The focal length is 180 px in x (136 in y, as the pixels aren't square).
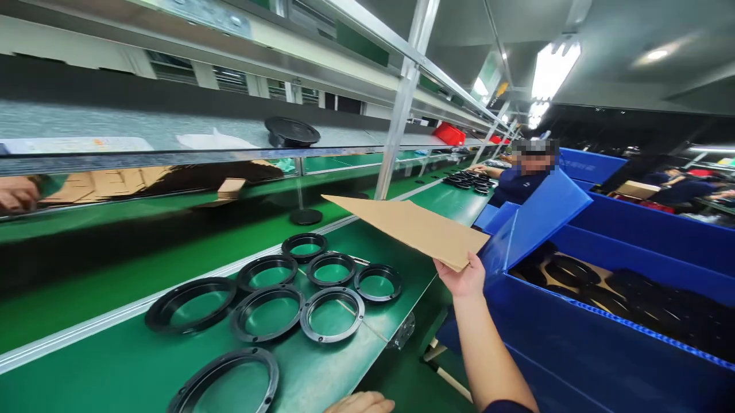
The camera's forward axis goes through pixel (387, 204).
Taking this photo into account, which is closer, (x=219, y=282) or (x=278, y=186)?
(x=219, y=282)

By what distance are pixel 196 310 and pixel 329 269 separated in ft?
0.924

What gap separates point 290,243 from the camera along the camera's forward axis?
52.9cm

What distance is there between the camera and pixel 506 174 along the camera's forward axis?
1.527 m

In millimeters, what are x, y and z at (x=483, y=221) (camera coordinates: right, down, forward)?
(575, 137, 1103)

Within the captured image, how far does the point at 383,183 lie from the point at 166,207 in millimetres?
926

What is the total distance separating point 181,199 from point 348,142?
2.587ft

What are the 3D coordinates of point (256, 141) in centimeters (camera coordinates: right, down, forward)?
(-30.1, -19.2, 42.1)

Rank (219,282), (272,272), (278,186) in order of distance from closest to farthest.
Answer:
(219,282), (272,272), (278,186)

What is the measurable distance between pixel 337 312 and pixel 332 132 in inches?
27.18

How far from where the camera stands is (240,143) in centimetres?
38.5

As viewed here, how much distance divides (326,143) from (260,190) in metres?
0.626

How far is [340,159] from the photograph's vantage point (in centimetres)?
389.1

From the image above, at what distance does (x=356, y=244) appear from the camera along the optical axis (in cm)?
65.0

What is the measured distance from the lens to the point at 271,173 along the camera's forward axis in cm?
101.2

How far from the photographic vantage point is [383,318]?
42.2cm

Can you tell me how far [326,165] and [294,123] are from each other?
353.1cm

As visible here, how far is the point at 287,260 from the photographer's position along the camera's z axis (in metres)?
0.461

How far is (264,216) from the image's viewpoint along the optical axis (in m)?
1.344

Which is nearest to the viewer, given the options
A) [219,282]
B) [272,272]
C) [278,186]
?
[219,282]

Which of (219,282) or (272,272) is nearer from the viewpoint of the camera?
(219,282)

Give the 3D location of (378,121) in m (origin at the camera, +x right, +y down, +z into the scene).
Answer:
(-0.049, -0.563, 0.932)
